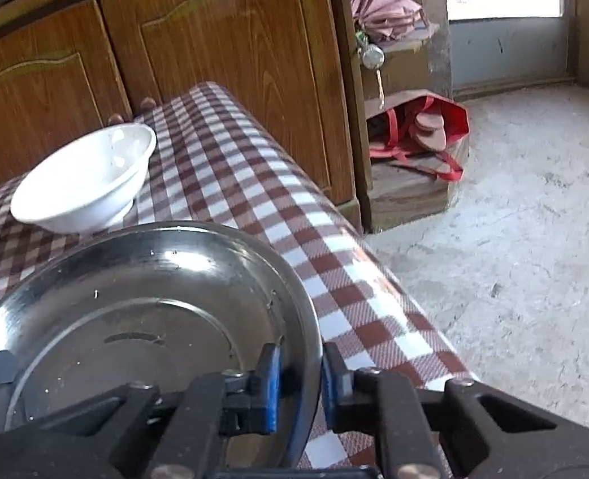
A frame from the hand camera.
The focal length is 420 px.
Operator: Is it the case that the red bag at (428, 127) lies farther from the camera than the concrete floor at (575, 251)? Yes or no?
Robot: yes
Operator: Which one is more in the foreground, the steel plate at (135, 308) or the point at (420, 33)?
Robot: the steel plate at (135, 308)
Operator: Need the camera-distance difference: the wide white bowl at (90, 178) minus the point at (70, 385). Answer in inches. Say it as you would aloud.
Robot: eight inches
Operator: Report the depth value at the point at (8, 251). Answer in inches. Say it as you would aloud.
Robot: fourteen inches
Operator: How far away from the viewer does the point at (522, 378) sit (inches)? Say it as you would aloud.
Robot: twenty-four inches
